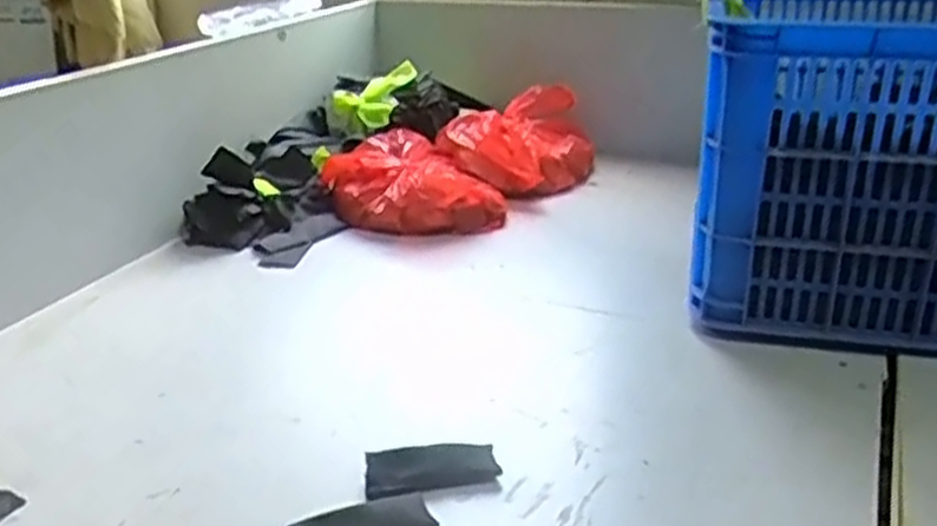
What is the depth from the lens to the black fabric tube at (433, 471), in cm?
70.9
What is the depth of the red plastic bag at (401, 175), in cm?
124.6
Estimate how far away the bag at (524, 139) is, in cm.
132.2
